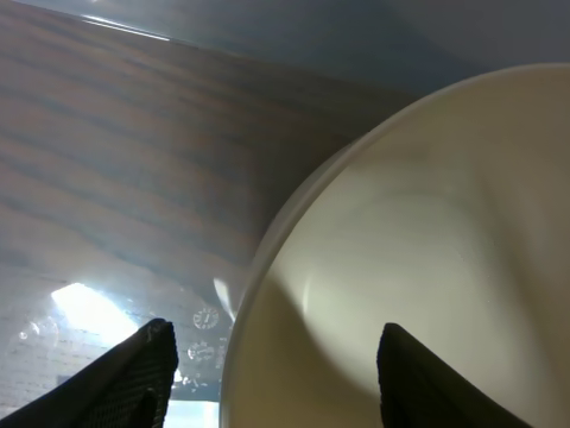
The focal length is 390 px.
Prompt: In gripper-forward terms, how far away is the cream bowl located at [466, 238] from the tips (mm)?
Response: 81

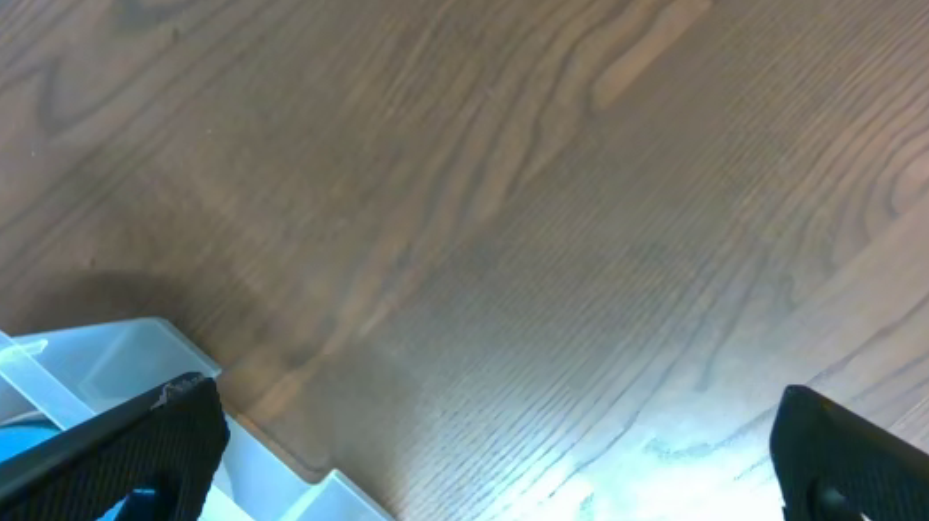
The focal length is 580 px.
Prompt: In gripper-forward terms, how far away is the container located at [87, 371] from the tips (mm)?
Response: 173

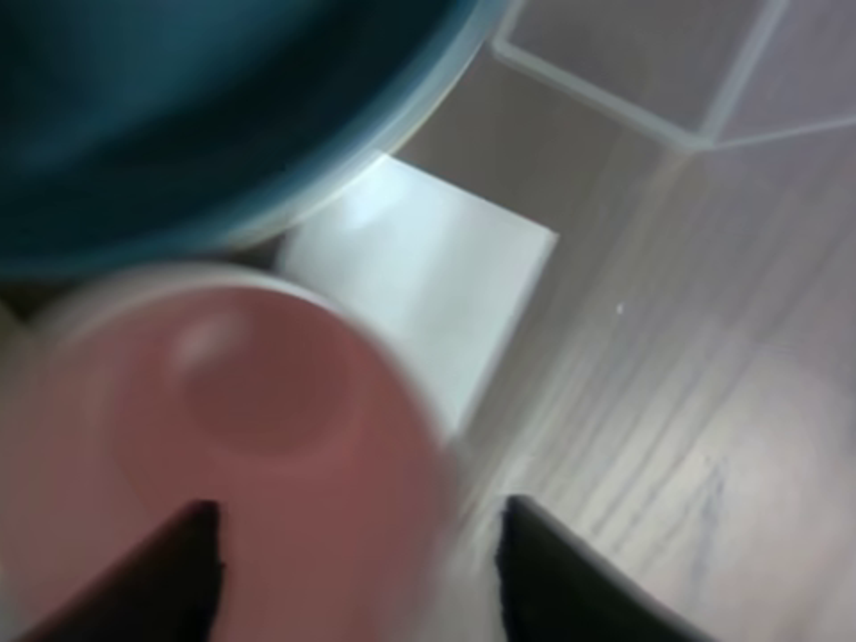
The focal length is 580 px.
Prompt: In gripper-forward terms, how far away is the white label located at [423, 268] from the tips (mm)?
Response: 94

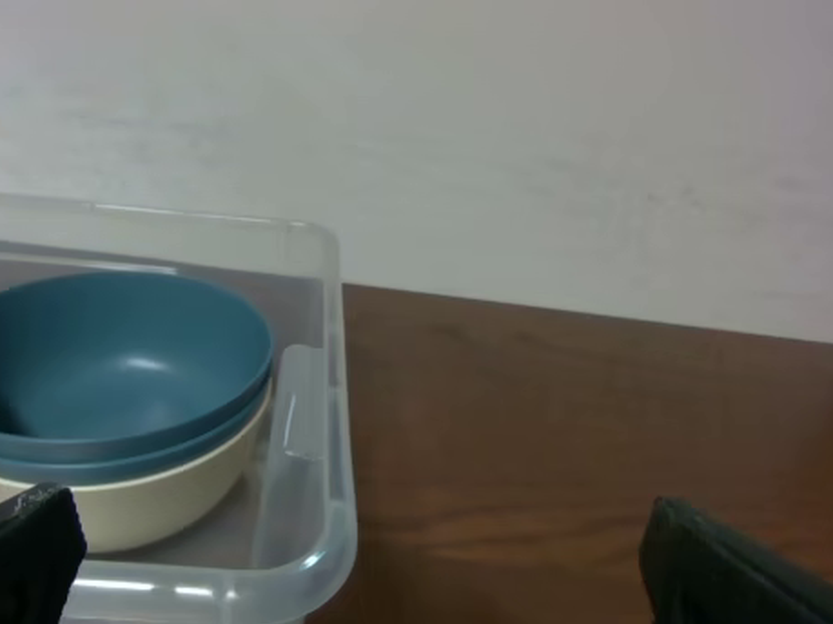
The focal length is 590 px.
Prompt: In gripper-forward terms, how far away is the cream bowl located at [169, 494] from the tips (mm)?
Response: 128

